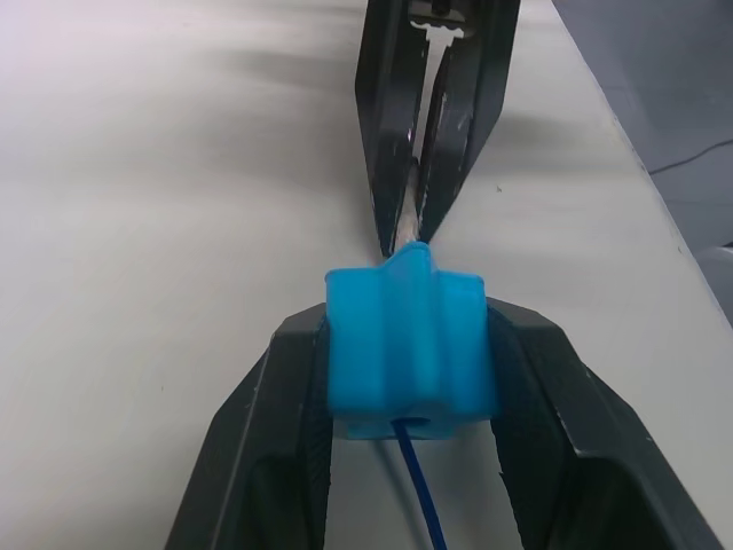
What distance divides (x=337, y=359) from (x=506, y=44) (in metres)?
0.091

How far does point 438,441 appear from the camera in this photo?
0.302ft

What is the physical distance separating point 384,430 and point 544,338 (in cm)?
3.7

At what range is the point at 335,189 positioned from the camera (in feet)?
0.433

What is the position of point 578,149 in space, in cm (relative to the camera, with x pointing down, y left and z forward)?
(-4.2, -7.1, 15.0)

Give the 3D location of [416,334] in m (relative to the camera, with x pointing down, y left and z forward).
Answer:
(0.010, -0.009, 0.079)

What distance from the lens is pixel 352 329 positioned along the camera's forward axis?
0.273 ft

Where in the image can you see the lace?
(422, 494)

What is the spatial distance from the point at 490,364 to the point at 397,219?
0.048 meters

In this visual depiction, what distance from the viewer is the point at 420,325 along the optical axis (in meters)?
0.080

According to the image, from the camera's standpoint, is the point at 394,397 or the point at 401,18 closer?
the point at 394,397

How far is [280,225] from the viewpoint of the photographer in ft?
0.407

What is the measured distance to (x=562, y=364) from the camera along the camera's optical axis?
0.067m

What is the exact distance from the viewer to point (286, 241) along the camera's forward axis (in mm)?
121

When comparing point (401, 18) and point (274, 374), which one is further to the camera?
point (401, 18)

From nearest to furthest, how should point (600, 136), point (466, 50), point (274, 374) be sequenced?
point (274, 374) < point (466, 50) < point (600, 136)

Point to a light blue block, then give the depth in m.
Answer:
[410, 363], 0.077 m

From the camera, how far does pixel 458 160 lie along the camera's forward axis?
0.113 metres
